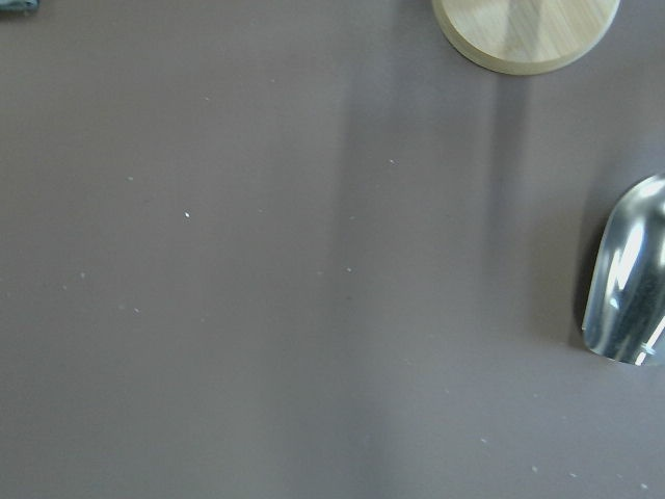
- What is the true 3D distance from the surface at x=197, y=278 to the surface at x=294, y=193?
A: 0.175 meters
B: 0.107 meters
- B
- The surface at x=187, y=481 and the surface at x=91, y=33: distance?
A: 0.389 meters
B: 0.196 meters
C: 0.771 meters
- A
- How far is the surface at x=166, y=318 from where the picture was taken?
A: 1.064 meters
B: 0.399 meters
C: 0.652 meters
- B
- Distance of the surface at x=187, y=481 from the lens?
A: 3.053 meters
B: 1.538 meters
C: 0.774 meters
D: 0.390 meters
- D
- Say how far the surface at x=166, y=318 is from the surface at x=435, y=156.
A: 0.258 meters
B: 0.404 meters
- A
